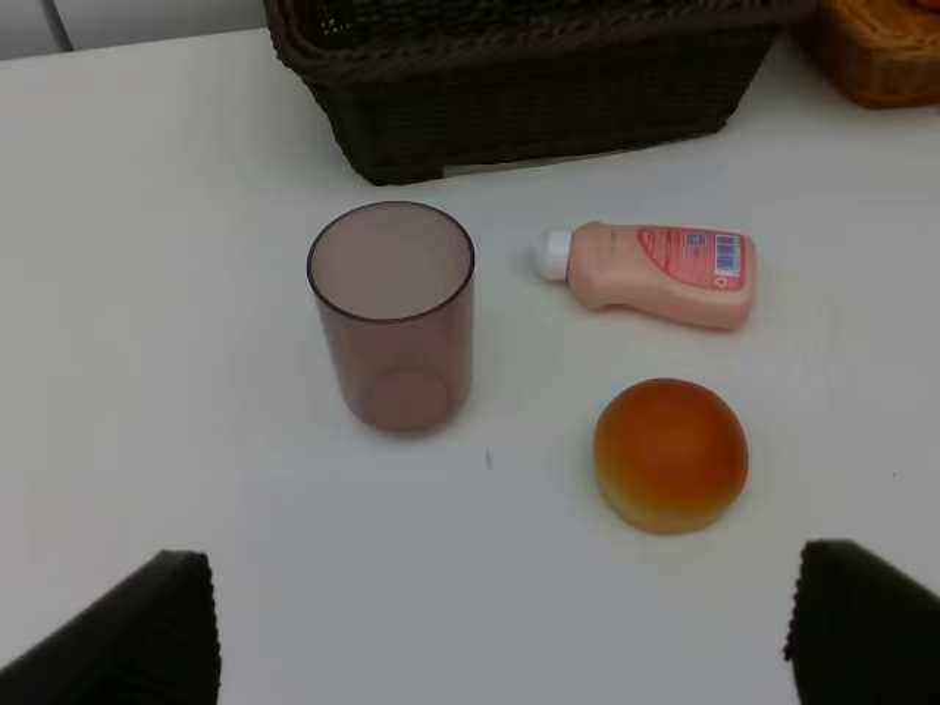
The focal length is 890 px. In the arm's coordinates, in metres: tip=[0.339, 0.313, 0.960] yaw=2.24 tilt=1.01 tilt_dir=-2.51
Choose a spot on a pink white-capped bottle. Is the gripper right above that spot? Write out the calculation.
Pink white-capped bottle: pixel (654, 270)
Going straight down, the gripper lands: below the image
Gap right in the image ≈ 0.102 m
Gap up in the image ≈ 0.245 m
Image right, in the arm's axes = (cos(yaw), sin(yaw)) = (cos(2.24), sin(2.24)) = (-0.620, 0.784)
Image up, in the arm's axes = (-sin(yaw), cos(yaw)) = (-0.784, -0.620)
Move = gap right × image right + gap up × image up = 0.102 × (-0.620, 0.784) + 0.245 × (-0.784, -0.620) = (-0.255, -0.072) m
Target = tip + move = (0.339, 0.313) + (-0.255, -0.072) = (0.084, 0.241) m
Length of the move = √((-0.255)² + (-0.072)²) = 0.265 m
Lined up (within 0.02 m)? 0.265 ≥ 0.02, so no
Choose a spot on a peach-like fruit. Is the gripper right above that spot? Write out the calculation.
Peach-like fruit: pixel (671, 454)
Going straight down, the gripper lands: below the image
Gap right in the image ≈ 0.093 m
Gap up in the image ≈ 0.133 m
Image right, in the arm's axes = (cos(yaw), sin(yaw)) = (cos(2.24), sin(2.24)) = (-0.620, 0.784)
Image up, in the arm's axes = (-sin(yaw), cos(yaw)) = (-0.784, -0.620)
Move = gap right × image right + gap up × image up = 0.093 × (-0.620, 0.784) + 0.133 × (-0.784, -0.620) = (-0.162, -0.010) m
Target = tip + move = (0.339, 0.313) + (-0.162, -0.010) = (0.177, 0.303) m
Length of the move = √((-0.162)² + (-0.010)²) = 0.162 m
Lined up (within 0.02 m)? 0.162 ≥ 0.02, so no
